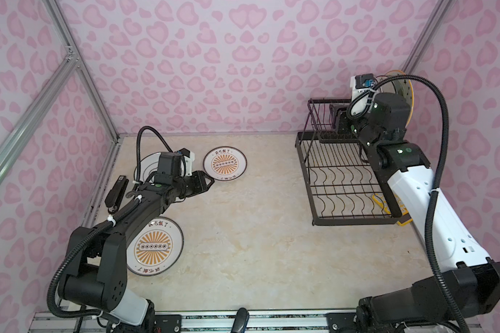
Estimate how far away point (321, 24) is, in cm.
90.8
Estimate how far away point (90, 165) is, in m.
1.089
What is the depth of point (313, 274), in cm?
84.8
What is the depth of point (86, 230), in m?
0.475
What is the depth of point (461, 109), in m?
0.818
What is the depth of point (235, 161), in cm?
112.7
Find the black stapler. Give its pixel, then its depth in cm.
(122, 182), 104.6 cm
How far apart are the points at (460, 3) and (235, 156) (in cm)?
86.6
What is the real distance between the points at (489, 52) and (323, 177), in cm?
58.7
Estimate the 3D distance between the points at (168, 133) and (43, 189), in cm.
56.6
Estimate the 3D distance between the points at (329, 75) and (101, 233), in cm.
91.2
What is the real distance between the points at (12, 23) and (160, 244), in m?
0.749
